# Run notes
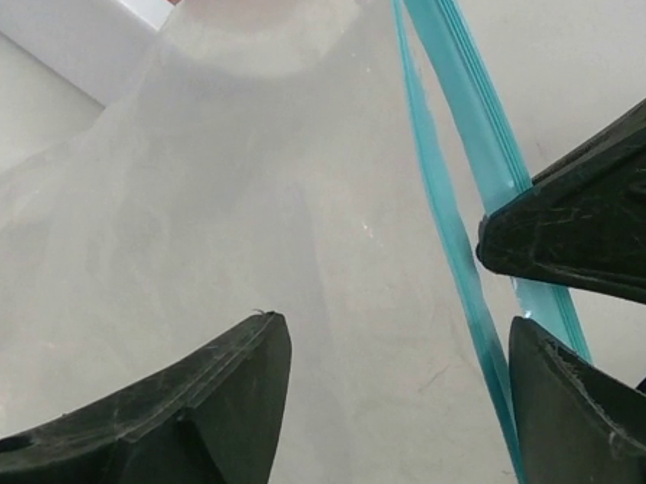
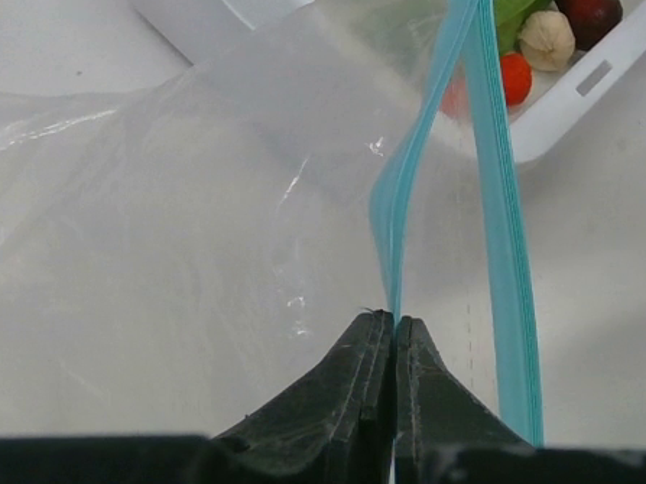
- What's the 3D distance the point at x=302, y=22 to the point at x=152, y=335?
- 18.5 cm
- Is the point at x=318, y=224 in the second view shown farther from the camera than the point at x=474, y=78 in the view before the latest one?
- Yes
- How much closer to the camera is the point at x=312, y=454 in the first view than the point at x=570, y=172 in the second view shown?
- 12.1 cm
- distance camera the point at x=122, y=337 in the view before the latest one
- 34.3 cm
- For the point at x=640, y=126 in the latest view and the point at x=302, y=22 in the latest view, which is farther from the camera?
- The point at x=640, y=126 in the latest view
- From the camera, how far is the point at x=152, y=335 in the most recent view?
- 36.0 cm
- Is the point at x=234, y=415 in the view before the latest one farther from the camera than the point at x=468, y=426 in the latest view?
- Yes
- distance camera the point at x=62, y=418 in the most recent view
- 33.4 cm
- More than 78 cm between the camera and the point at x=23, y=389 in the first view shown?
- No
